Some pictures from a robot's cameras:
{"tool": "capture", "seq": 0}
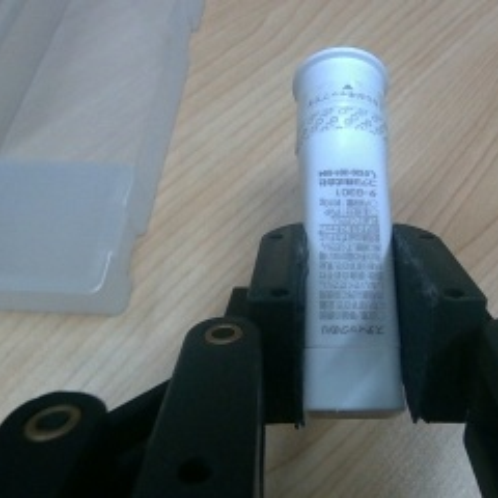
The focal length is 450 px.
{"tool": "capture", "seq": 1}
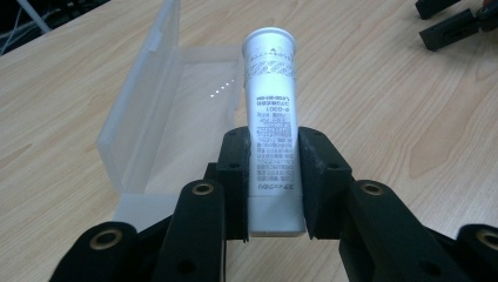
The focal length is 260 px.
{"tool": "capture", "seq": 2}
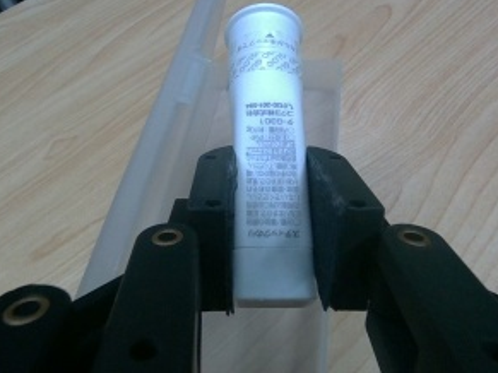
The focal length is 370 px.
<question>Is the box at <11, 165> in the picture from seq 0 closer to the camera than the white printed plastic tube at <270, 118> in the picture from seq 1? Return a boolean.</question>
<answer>false</answer>
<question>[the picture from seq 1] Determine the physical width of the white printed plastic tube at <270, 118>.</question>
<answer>about 19 millimeters</answer>
